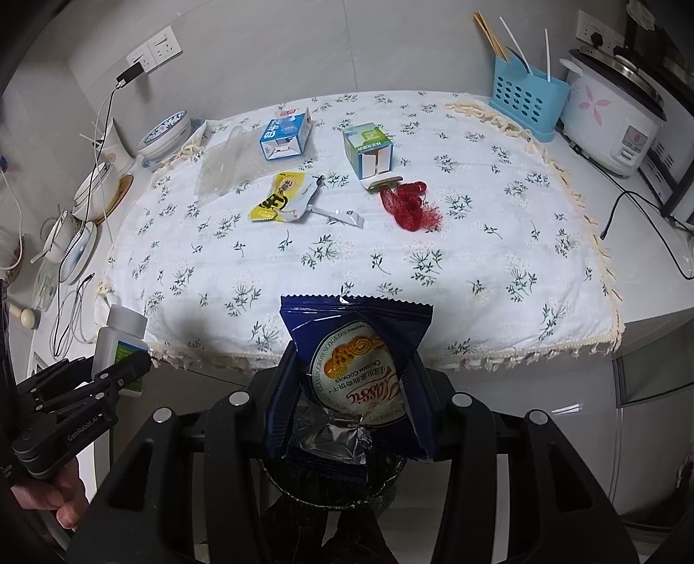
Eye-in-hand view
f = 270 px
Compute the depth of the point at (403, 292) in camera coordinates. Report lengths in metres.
0.270
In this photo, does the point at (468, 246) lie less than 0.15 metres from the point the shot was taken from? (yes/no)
No
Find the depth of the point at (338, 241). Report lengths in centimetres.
31.0
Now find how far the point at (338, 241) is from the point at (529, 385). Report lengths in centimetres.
108.4
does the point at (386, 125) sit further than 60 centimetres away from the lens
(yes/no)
No
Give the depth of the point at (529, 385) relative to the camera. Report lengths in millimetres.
901
